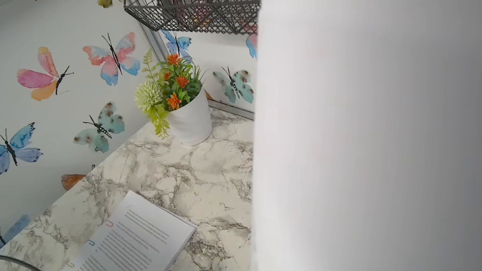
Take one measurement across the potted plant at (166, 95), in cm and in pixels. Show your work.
Actual size ≈ 15.6 cm
Edges: (136, 88), (208, 106)
Apparent size = √((208 − 136)² + (106 − 88)²) = 74 px
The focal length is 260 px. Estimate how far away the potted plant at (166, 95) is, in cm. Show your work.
Depth = focal length × actual size / apparent size = 260 × 15.6 / 74 = 54.8 cm
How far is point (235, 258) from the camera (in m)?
0.42
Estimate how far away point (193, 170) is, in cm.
58.9
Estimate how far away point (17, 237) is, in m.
0.62
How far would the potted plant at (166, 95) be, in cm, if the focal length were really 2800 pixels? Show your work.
Depth = focal length × actual size / apparent size = 2800 × 15.6 / 74 = 590.3 cm
